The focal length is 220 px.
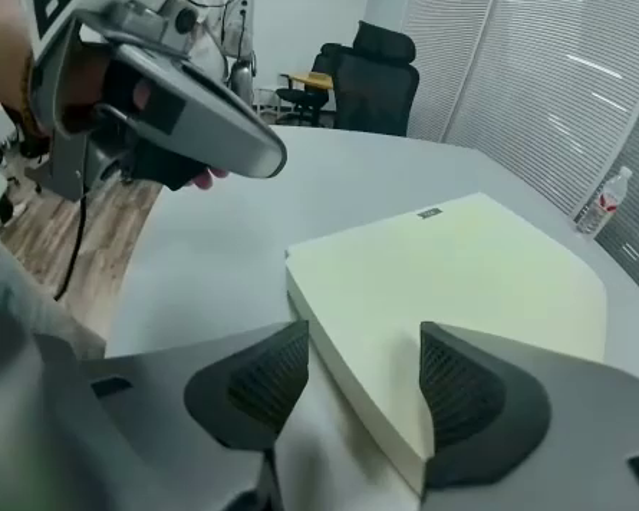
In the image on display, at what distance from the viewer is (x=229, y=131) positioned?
10.0 centimetres

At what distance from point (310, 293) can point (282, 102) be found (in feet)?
10.740

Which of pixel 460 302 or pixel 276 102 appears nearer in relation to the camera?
pixel 460 302

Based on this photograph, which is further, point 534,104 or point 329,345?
point 534,104

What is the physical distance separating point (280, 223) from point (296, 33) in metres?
3.195

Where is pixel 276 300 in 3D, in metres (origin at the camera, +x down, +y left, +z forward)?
(0.040, 0.039, 0.197)

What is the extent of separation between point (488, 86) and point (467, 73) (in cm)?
21.5

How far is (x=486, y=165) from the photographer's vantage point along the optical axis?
53.2 centimetres

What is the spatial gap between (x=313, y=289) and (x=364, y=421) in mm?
92

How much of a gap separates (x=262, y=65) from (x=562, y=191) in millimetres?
3326

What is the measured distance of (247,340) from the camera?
0.077 metres

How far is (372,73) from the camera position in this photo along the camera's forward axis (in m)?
0.754

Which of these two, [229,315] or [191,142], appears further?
[229,315]

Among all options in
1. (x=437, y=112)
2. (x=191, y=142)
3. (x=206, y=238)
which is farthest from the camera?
(x=437, y=112)

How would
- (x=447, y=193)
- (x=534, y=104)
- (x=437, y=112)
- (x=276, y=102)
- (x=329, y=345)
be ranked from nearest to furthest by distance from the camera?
(x=329, y=345), (x=447, y=193), (x=534, y=104), (x=437, y=112), (x=276, y=102)

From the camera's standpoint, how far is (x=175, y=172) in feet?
0.461

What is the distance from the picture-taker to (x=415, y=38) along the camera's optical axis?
3.874 feet

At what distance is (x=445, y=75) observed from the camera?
3.466ft

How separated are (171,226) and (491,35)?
1.786 metres

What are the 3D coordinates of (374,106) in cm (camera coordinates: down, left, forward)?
(-70.2, -23.5, 85.0)

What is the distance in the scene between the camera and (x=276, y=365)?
79 mm

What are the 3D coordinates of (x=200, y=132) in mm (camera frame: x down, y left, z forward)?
(-59, 63, 96)

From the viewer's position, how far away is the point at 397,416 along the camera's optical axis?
92 mm
